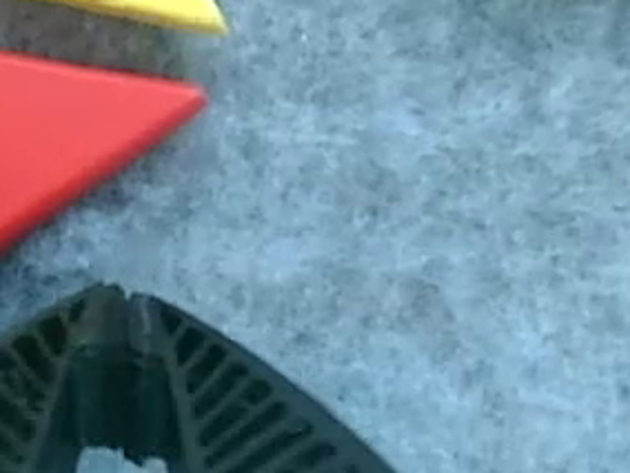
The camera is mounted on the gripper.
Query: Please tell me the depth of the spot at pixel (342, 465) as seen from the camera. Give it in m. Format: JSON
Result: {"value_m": 0.10}
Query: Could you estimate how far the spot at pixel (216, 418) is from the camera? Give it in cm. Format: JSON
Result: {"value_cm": 10}
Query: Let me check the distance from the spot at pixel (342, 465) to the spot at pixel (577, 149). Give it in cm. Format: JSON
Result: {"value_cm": 6}
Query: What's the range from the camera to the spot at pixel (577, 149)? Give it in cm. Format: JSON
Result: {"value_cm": 14}
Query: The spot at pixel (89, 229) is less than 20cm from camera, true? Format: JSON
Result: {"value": true}
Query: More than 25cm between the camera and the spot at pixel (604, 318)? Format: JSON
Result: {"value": false}
